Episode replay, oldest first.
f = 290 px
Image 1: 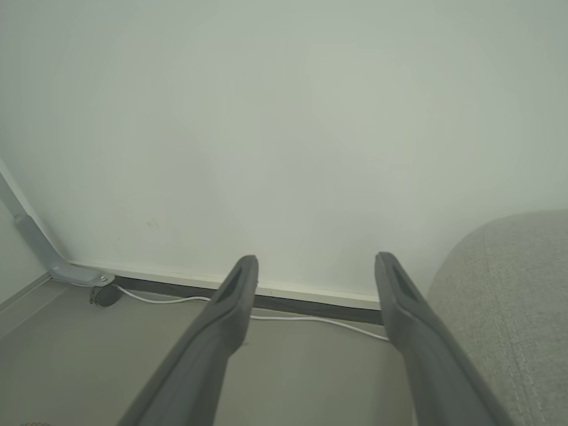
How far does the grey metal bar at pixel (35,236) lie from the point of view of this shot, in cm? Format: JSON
{"value_cm": 78.6}
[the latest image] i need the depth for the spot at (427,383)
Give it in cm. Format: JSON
{"value_cm": 5.8}
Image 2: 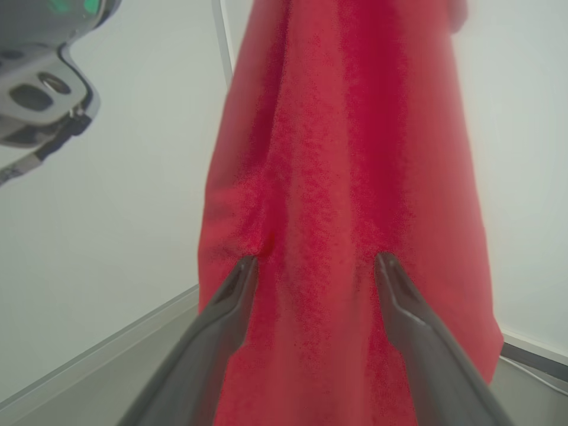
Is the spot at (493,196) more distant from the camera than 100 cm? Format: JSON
{"value": false}
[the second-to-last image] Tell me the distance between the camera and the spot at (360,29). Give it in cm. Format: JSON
{"value_cm": 35.2}
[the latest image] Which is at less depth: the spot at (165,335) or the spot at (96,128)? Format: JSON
{"value": "spot at (96,128)"}
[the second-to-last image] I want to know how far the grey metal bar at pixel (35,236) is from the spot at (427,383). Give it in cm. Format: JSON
{"value_cm": 98.9}
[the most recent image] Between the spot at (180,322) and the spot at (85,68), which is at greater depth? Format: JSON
{"value": "spot at (180,322)"}
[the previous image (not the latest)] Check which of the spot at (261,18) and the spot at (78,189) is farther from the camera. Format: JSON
{"value": "spot at (78,189)"}
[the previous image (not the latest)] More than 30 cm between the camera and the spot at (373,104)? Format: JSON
{"value": true}
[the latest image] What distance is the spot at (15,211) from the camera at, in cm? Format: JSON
{"value_cm": 59.2}
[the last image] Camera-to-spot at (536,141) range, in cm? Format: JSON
{"value_cm": 44.0}
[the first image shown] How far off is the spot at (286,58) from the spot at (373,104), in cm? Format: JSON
{"value_cm": 12.9}
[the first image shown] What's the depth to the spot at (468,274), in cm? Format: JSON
{"value_cm": 22.5}
